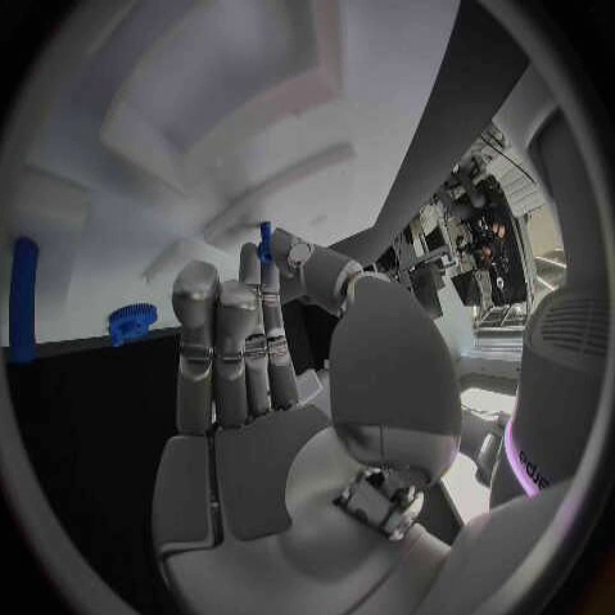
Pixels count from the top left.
How far back from the lens is the spot at (321, 224)?
=> roughly 16.9 cm
How far back from the lens is the spot at (307, 158)?
=> roughly 8.6 cm
How far back from the lens is the spot at (362, 171)?
=> roughly 11.4 cm
How far back from the lens is the spot at (433, 177)?
=> roughly 15.8 cm
How far back from the lens is the spot at (388, 152)?
=> roughly 10.0 cm
How far back from the lens is the spot at (416, 281)?
=> roughly 118.2 cm
What's the depth to the spot at (292, 161)?
=> roughly 8.4 cm
